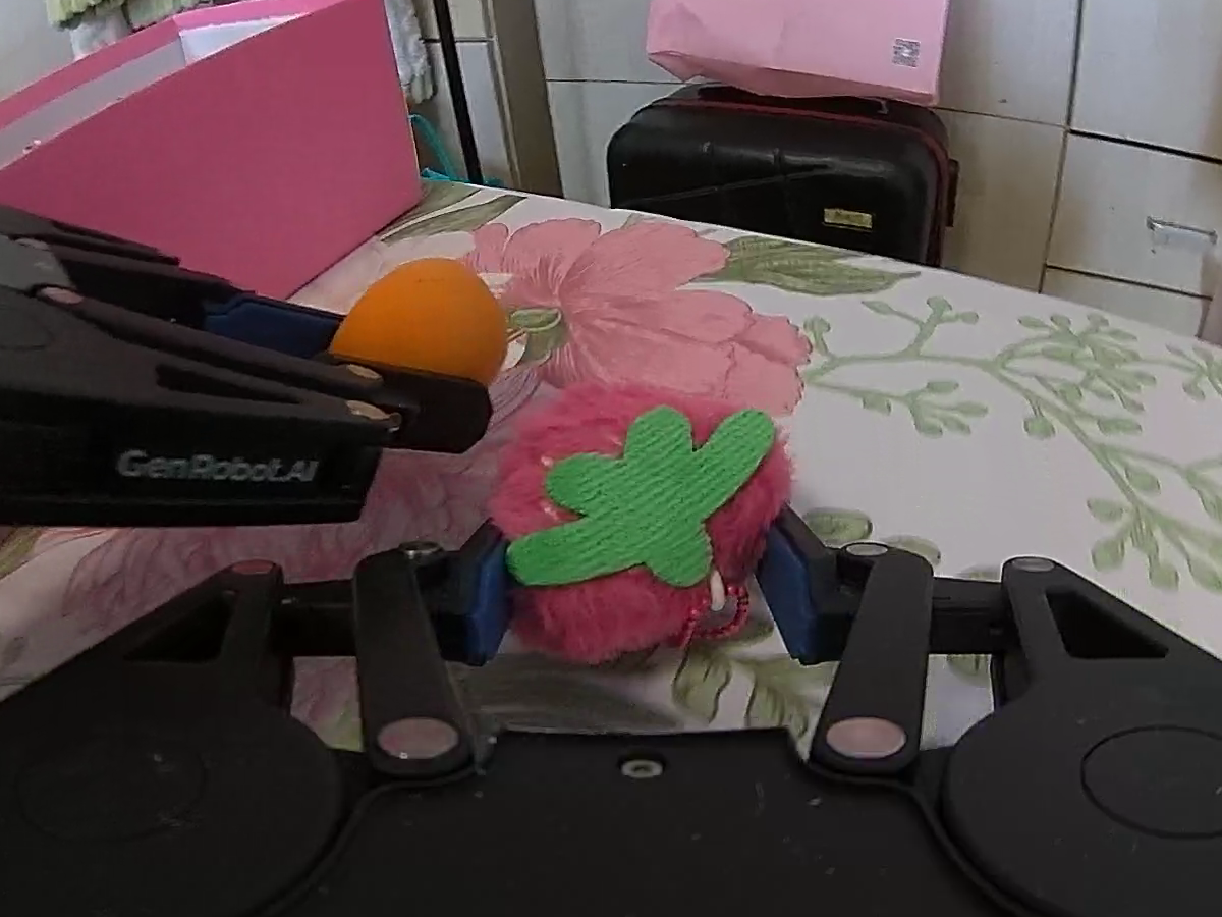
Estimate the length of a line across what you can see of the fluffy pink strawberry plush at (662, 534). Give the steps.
Real span ~ 4.7 cm
Edges: (494, 494), (758, 558)
Span in pixels = sqrt((758 - 494)**2 + (558 - 494)**2) = 272 px
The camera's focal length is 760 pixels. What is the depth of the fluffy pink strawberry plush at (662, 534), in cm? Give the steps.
Distance = focal length * real span / span in pixels = 760 * 4.7 / 272 = 13.1 cm
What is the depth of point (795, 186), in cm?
71.9
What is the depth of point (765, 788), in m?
0.051
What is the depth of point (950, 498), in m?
0.187
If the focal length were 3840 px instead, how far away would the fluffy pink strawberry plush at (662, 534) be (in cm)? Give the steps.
Distance = focal length * real span / span in pixels = 3840 * 4.7 / 272 = 66.4 cm
